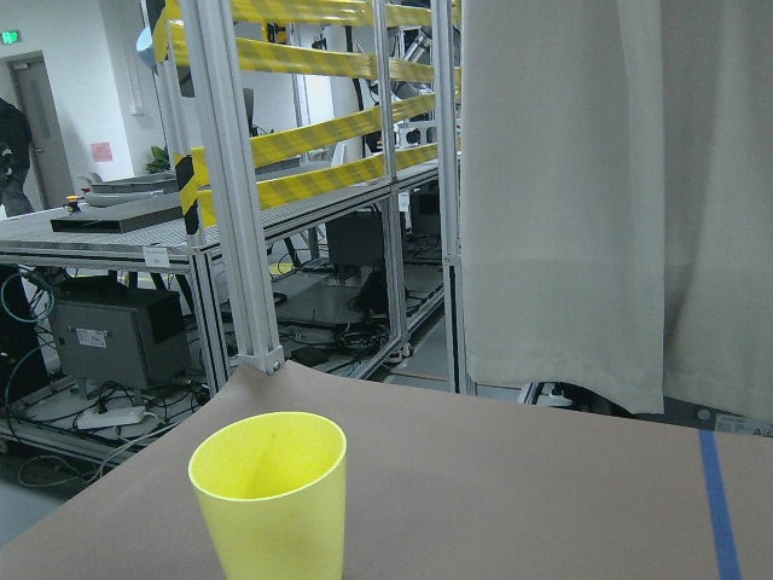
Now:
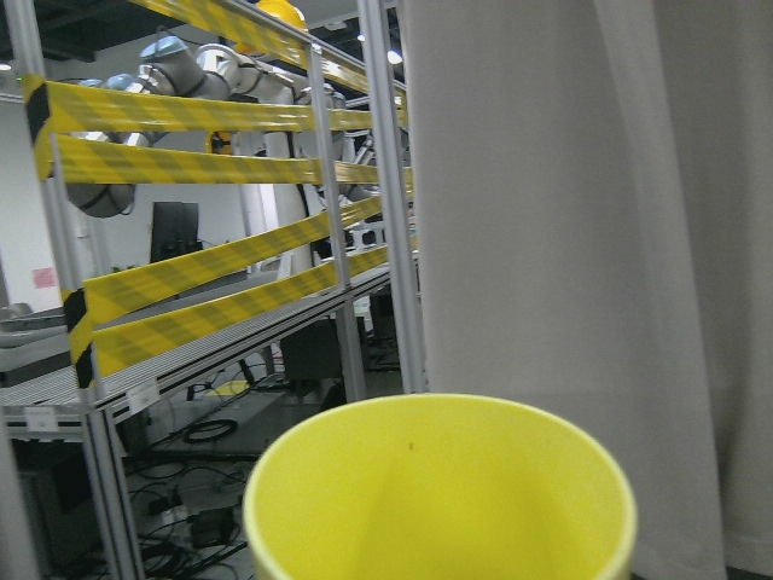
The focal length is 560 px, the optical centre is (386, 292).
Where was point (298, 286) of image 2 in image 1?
[351, 174]
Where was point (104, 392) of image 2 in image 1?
[205, 239]
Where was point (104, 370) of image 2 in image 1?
[205, 222]
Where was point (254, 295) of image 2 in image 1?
[315, 177]
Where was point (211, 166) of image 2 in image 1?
[284, 56]
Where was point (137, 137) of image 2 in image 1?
hidden
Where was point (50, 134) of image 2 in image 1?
[165, 22]
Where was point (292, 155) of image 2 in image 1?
[350, 49]
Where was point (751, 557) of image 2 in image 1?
[682, 387]
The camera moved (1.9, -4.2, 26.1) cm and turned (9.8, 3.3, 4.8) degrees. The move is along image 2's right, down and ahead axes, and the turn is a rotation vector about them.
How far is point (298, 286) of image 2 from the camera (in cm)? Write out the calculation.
In image 1: (351, 174)
Lens distortion: small
With the camera's turn undone = (351, 174) rotated by (-9.8, -3.3, -4.8) degrees = (314, 276)
Disparity in x = 314 - 298 = 16 px
Pixels from centre = 314 - 386 = -72 px
Depth = (focal length · move right - pixels from centre · move ahead) / disparity = (560 · 1.9 - (-72) · 26.1) / 16 = (1064 - (-1879.2)) / 16 = 2943.2 / 16 = 183.9 cm
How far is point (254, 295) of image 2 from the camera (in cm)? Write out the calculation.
In image 1: (315, 177)
Lens distortion: small
With the camera's turn undone = (315, 177) rotated by (-9.8, -3.3, -4.8) degrees = (278, 281)
Disparity in x = 278 - 254 = 24 px
Pixels from centre = 278 - 386 = -108 px
Depth = (focal length · move right - pixels from centre · move ahead) / disparity = (560 · 1.9 - (-108) · 26.1) / 24 = (1064 - (-2818.8)) / 24 = 3882.8 / 24 = 161.8 cm
